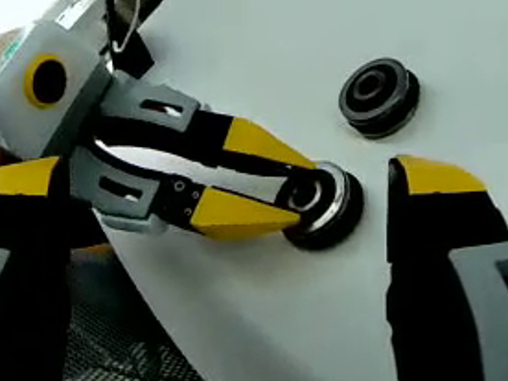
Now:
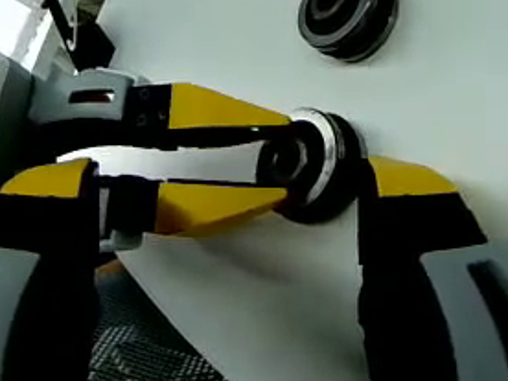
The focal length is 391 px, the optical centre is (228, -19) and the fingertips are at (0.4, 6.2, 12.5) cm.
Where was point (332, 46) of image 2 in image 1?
[361, 122]
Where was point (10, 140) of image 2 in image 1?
[79, 121]
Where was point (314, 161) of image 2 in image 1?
[325, 201]
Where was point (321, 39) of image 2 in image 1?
[354, 114]
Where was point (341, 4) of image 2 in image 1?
[377, 93]
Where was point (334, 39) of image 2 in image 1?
[363, 117]
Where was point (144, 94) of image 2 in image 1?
[206, 118]
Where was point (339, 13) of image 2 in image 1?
[373, 99]
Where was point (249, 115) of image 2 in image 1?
[286, 155]
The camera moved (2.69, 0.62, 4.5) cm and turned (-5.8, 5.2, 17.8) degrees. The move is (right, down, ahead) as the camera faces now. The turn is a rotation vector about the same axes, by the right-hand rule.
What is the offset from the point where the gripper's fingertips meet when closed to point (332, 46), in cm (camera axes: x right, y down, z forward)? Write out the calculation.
In image 1: (361, 122)
Lens distortion: too large to triangulate
Depth ≈ 14.6 cm
Right of the camera = (x - centre x) × depth / focal length = (332 - 228) × 14.6 / 391 = 3.9 cm
Down from the camera = (y - centre y) × depth / focal length = (46 - (-19)) × 14.6 / 391 = 2.4 cm
From the fingertips = (right, down, depth) - fingertips = (3.9, 2.4, 14.6) - (0.4, 6.2, 12.5) = (3.5, -3.8, 2.1) cm
Between the fingers? no
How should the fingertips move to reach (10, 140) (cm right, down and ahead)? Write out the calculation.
In image 1: (79, 121)
Lens distortion: too large to triangulate
Depth ≈ 14.6 cm
Right of the camera ≈ -9.9 cm
Down from the camera ≈ 7.2 cm
From the fingertips = (right, down, depth) - fingertips = (-9.9, 7.2, 14.6) - (0.4, 6.2, 12.5) = (-10.3, 1.0, 2.1) cm
Between the fingers? no
